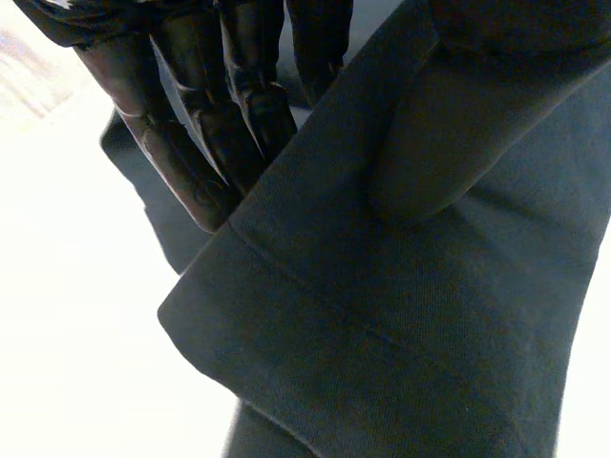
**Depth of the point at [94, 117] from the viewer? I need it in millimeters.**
504 millimeters.

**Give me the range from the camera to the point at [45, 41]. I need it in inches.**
21.9 inches.

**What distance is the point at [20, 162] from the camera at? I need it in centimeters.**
48.7 centimeters.

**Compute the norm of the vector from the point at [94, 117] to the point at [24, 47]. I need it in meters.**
0.172 meters.

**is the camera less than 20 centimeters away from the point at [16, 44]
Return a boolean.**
False

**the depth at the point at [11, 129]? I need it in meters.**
0.562 meters.

